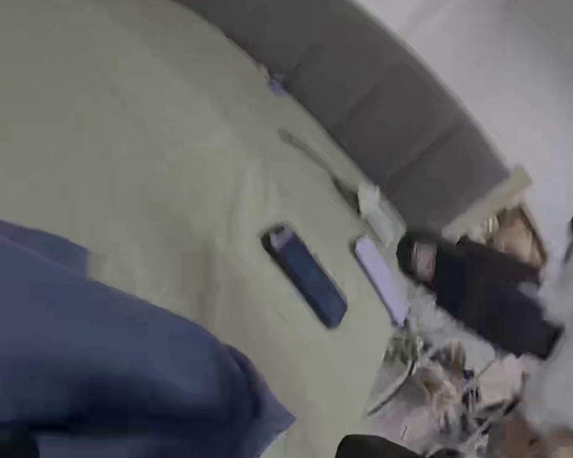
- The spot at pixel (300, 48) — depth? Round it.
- about 77 cm
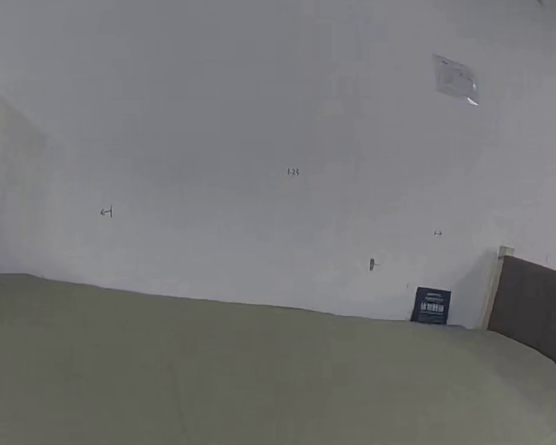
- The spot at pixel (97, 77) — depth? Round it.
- about 106 cm
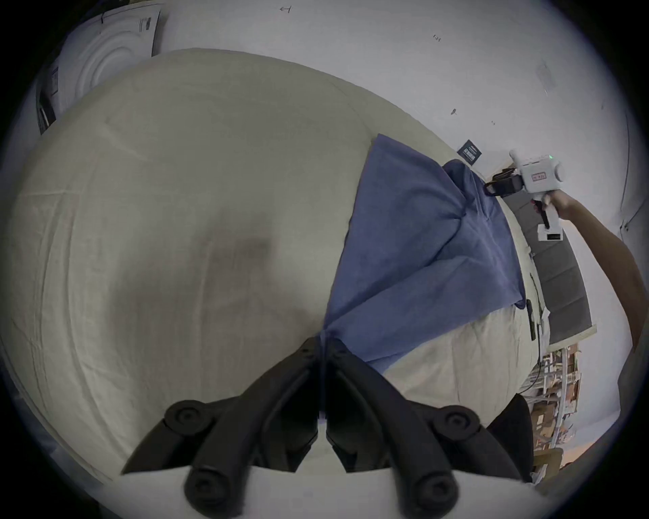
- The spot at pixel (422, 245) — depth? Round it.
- about 20 cm
